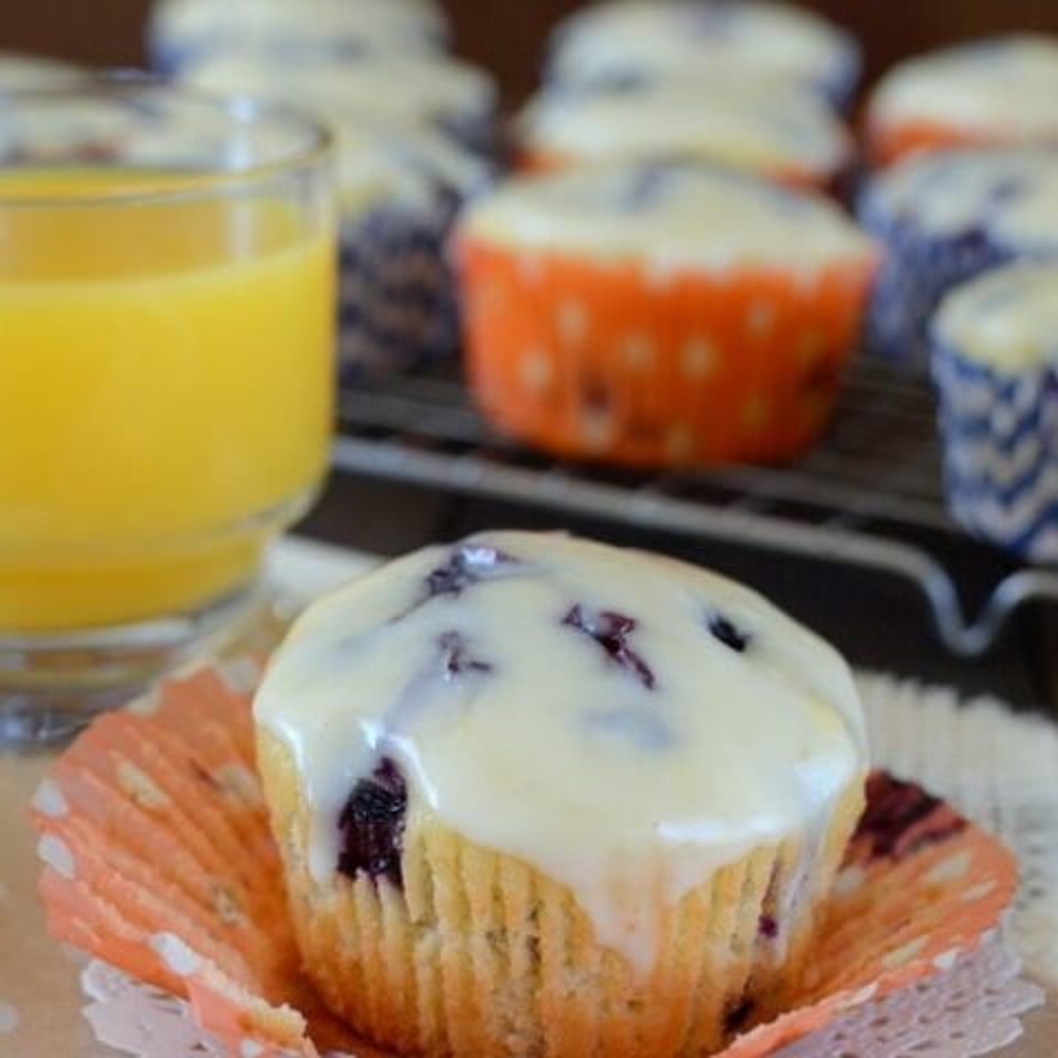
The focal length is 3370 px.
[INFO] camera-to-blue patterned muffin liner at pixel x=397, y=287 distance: 638mm.
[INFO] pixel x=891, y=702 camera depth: 468mm.
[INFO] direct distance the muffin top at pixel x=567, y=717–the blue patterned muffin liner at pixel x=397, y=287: 250mm.
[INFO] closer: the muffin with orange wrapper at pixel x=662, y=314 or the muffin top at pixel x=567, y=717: The muffin top.
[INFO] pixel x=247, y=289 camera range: 479mm.
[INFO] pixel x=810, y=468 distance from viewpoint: 591mm.
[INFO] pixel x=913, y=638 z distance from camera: 531mm.
